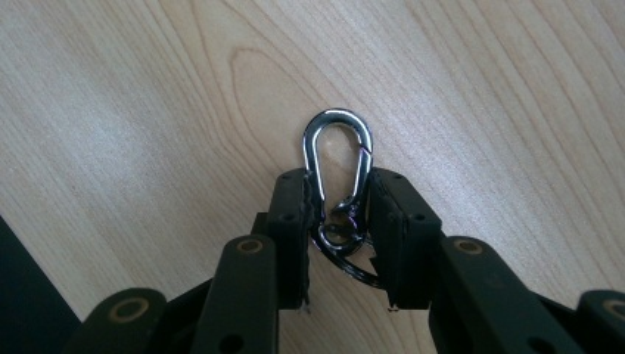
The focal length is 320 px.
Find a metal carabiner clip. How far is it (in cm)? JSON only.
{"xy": [353, 207], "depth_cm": 9.3}
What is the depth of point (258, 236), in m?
0.07
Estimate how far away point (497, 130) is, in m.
0.11
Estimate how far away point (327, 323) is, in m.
0.12
